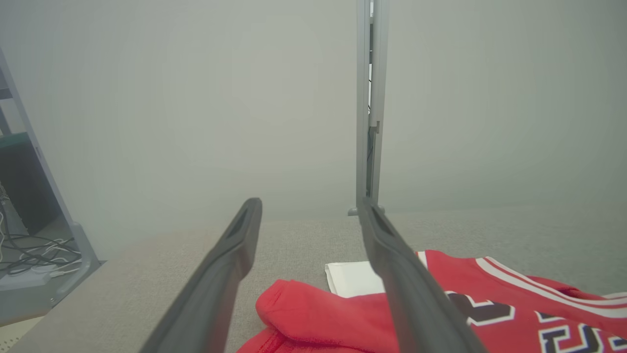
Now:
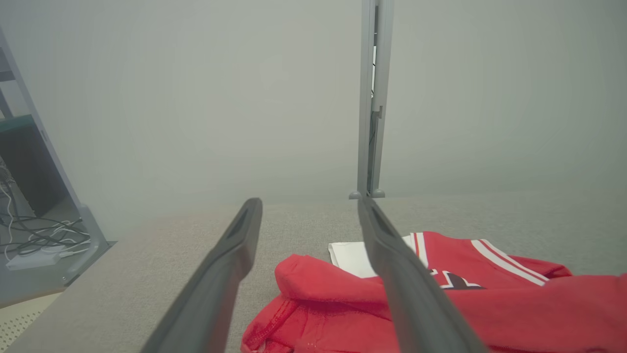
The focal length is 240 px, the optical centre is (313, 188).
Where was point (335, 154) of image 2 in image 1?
[333, 169]
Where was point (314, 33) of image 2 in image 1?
[310, 50]
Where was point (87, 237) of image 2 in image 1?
[79, 256]
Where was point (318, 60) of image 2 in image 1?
[314, 76]
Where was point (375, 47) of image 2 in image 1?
[371, 63]
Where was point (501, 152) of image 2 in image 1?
[500, 165]
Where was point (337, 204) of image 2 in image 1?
[335, 221]
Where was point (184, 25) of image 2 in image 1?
[181, 43]
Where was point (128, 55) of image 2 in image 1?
[124, 72]
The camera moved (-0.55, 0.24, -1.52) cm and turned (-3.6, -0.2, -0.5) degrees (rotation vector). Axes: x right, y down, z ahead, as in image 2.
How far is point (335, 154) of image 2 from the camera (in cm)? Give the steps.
Match in image 1: (333, 169)
Lens distortion: small
With the camera's turn undone = (333, 169) rotated by (3.6, 0.2, 0.5) degrees = (334, 154)
Disparity in x = 334 − 335 = -1 px, too small to triangulate
Estimated depth ≈ 72.7 cm
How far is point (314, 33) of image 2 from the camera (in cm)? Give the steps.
Match in image 1: (310, 50)
Lens distortion: small
With the camera's turn undone = (310, 50) rotated by (3.6, 0.2, 0.5) degrees = (312, 29)
Disparity in y = 29 − 33 = -4 px, too small to triangulate
Estimated depth ≈ 58.5 cm
